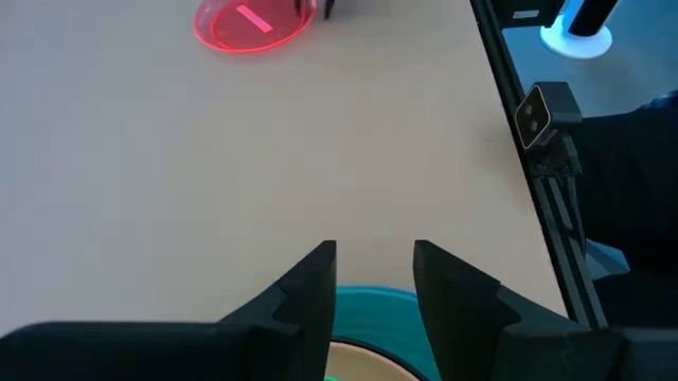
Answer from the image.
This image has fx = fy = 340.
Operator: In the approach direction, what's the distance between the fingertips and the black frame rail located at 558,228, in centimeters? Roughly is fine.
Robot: approximately 17 cm
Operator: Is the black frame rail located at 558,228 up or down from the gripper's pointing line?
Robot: down
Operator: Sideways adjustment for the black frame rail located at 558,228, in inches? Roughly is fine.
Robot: right 7 in
